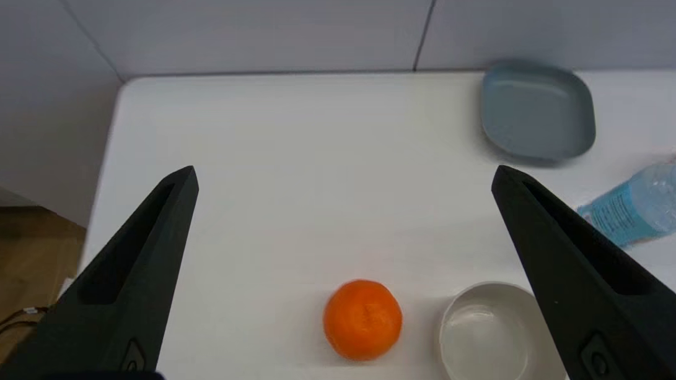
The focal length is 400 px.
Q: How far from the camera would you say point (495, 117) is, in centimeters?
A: 51.8 centimeters
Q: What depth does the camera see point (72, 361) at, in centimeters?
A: 6.0 centimeters
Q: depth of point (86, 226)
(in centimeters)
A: 114.5 centimeters
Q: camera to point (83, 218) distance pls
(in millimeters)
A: 1088 millimeters
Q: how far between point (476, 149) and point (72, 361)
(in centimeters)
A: 49.9 centimeters
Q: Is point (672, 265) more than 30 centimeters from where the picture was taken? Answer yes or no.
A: yes
